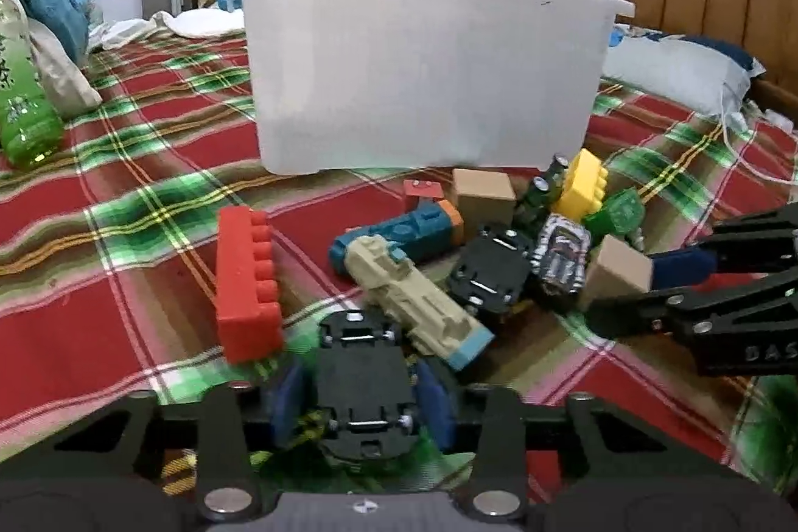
Q1. How far is the upturned black toy car at (361, 369) from the red brick at (246, 280)? Tell me briefly.
A1. Roughly 2.1in.

Q2. Which is nearer in depth, the green bottle or the upturned black toy car? Tell me briefly.
A2. The upturned black toy car, it seems.

Q3. Estimate the red brick's real width, not how big it looks in the image. Tell me briefly.
A3. Around 0.9in across.

